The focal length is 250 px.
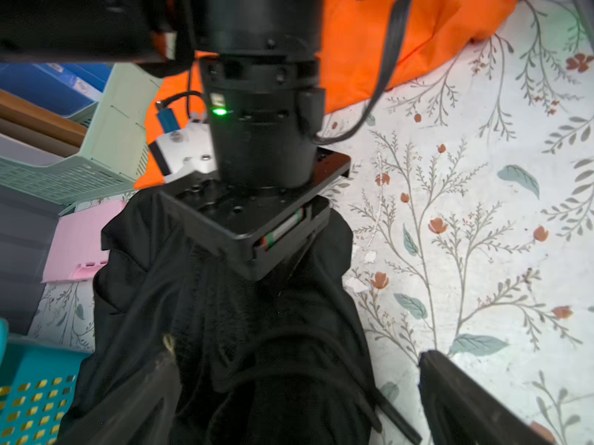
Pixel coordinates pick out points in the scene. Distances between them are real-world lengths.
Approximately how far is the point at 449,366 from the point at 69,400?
37.2 cm

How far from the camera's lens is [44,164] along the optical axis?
0.337 metres

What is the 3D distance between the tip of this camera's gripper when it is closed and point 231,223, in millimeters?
59

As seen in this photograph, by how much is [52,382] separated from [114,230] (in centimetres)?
15.8

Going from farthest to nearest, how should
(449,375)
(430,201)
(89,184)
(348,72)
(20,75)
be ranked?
(89,184), (20,75), (348,72), (430,201), (449,375)

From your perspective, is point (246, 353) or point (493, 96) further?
point (493, 96)

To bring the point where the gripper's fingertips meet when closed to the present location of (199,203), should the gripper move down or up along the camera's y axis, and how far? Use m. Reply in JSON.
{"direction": "up", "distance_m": 0.059}

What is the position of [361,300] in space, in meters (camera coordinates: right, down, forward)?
(0.049, 0.056, 0.193)

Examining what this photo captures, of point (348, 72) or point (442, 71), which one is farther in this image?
point (348, 72)

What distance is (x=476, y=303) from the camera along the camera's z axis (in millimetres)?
161

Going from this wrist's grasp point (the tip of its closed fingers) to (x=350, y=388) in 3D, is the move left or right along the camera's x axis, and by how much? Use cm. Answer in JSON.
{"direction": "right", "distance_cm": 3.4}

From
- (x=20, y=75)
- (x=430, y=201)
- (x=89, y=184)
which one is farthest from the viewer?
(x=89, y=184)

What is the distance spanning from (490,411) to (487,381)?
113 millimetres

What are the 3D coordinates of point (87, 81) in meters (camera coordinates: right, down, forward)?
(-0.288, -0.181, 0.340)

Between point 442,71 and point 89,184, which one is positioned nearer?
point 442,71

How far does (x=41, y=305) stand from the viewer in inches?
16.02

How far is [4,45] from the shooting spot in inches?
3.14

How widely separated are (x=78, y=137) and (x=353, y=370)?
16.10 inches

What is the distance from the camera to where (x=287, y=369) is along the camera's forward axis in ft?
0.522

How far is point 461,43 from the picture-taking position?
8.20 inches

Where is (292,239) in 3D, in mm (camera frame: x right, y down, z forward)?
(-2, 8, 130)

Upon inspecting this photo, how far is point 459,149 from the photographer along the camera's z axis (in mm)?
195

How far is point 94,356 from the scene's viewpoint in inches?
10.93

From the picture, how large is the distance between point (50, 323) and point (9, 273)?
133 mm

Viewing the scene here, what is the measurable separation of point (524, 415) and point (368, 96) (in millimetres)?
247

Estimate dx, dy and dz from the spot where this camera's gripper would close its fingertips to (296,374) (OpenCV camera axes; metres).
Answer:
(0.000, 0.041, 0.063)

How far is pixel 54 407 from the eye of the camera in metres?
0.253
